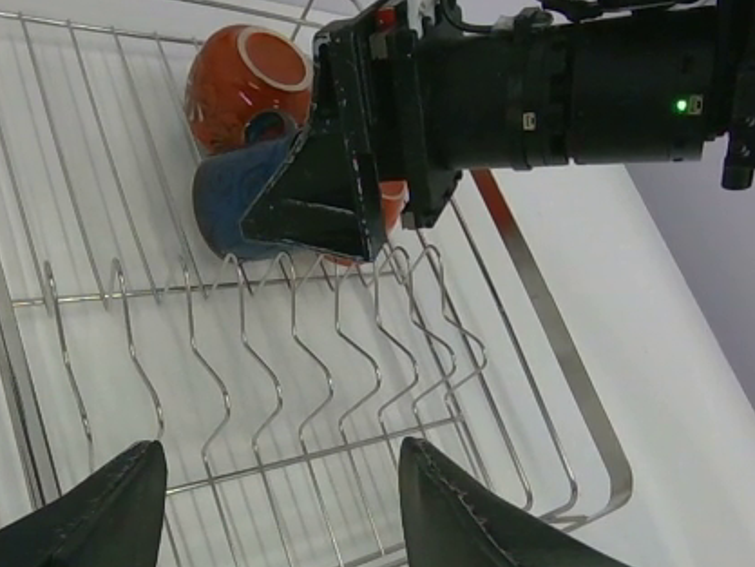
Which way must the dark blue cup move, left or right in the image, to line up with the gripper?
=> right
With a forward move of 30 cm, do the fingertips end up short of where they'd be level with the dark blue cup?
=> no
